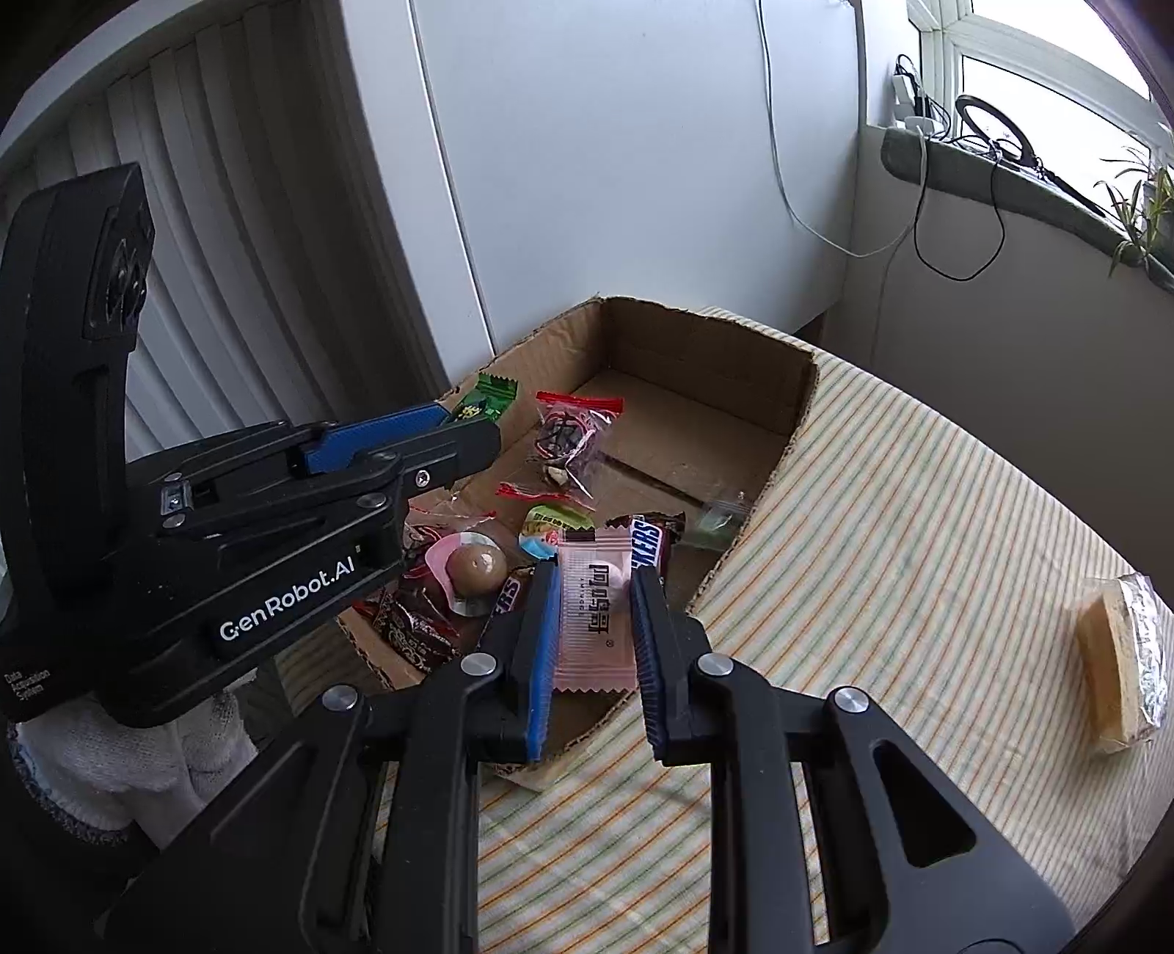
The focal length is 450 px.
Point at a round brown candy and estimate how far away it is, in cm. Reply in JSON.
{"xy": [475, 568], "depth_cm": 20.0}
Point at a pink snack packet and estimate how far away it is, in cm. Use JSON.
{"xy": [596, 657], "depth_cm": 11.8}
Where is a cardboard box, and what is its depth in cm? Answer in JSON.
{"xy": [715, 395], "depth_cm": 29.4}
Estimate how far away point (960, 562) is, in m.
0.193
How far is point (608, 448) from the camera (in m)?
0.282
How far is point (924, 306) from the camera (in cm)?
51.2
